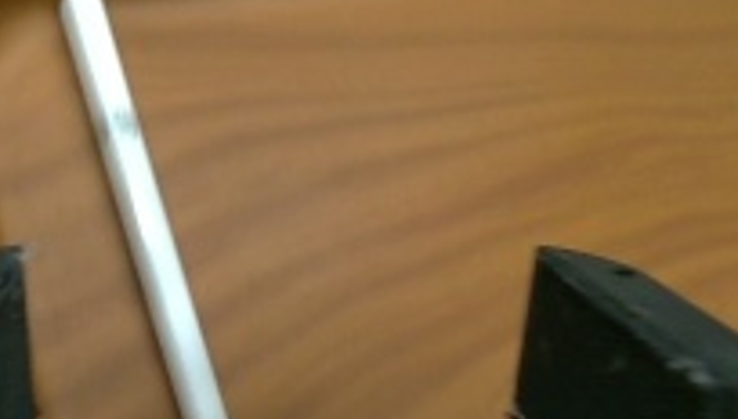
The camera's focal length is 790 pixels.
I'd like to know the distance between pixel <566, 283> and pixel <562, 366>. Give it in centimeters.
approx. 1.0 centimeters
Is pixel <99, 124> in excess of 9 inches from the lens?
no
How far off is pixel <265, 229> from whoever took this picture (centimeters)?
approx. 14.7 centimeters
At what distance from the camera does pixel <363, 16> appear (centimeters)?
approx. 18.0 centimeters
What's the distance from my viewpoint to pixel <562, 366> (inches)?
approx. 3.8 inches
